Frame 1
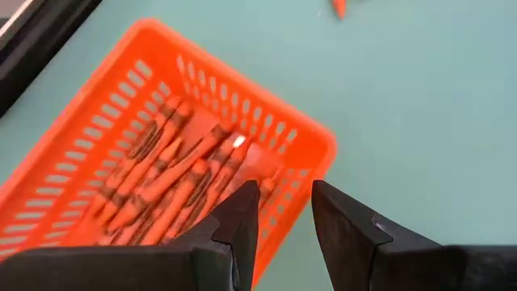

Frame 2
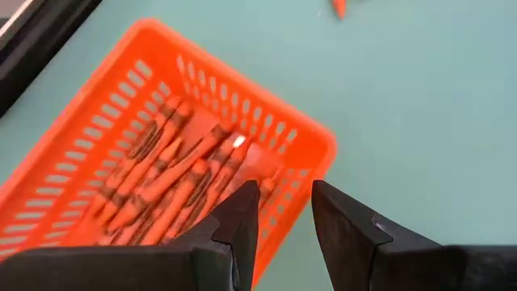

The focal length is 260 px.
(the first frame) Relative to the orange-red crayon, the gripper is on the right.
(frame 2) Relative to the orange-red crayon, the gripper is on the right.
